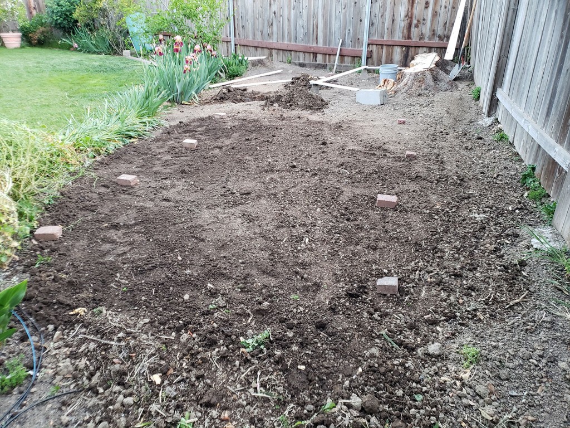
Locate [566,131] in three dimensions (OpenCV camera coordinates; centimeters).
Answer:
(206, -60, 281)

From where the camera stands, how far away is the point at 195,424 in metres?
1.66

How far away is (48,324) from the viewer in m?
2.19

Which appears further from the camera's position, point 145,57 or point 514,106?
point 145,57

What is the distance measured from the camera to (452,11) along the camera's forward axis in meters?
7.70

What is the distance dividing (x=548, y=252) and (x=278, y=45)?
9.02 metres

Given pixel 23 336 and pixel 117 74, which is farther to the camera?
pixel 117 74

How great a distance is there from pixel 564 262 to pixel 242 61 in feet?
26.5

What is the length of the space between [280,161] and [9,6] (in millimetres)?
14712

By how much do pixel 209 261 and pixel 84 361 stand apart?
0.97 m

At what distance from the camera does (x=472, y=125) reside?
201 inches

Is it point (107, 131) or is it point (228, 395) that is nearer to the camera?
point (228, 395)

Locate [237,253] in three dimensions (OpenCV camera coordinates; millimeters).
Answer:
(-337, 285, 2758)

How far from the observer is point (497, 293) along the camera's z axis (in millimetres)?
2314

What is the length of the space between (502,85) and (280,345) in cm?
443

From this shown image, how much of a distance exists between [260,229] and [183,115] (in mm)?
3809

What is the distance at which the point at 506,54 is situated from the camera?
4645 millimetres

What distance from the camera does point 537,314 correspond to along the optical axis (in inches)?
83.6

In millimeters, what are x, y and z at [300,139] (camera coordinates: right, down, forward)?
(197, -962, 4945)

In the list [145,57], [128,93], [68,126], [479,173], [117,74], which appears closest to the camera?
[479,173]

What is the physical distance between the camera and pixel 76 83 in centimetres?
756

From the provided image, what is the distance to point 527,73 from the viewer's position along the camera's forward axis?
149 inches

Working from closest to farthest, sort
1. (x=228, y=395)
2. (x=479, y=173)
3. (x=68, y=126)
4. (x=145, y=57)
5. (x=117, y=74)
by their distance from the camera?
(x=228, y=395), (x=479, y=173), (x=68, y=126), (x=117, y=74), (x=145, y=57)
